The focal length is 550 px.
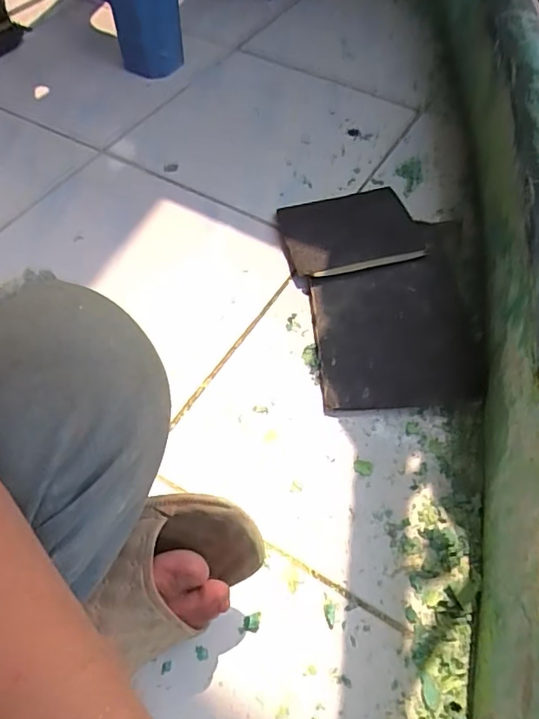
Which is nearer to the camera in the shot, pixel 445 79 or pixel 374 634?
pixel 374 634

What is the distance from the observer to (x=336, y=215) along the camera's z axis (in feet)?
1.995

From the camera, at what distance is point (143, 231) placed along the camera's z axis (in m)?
0.618

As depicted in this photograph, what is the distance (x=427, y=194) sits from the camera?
651 millimetres

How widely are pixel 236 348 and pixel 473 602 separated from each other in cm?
28.2

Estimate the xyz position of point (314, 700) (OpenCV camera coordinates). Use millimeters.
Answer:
(29, 219, 353)

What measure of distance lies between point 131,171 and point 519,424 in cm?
52.3

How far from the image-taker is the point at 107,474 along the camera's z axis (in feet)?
0.814

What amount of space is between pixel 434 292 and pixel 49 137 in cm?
52.2

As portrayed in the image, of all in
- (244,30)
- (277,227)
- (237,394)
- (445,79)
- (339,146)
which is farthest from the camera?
(244,30)

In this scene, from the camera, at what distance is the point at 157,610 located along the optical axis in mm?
306

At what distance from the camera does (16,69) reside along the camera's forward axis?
2.626ft

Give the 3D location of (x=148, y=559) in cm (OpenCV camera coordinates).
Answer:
(-6.7, 11.0, 30.2)

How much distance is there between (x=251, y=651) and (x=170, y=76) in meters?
0.743

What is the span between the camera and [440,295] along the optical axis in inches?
21.19

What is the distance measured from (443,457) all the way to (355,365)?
0.353 ft

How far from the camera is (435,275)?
0.552m

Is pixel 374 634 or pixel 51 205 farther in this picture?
pixel 51 205

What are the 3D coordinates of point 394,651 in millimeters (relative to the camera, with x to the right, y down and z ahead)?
(84, 197, 371)

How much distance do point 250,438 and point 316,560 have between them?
0.110 m

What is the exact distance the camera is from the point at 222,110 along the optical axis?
0.764 meters

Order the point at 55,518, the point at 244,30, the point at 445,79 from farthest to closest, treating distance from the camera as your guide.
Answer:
the point at 244,30 > the point at 445,79 > the point at 55,518

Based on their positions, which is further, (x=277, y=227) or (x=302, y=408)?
(x=277, y=227)
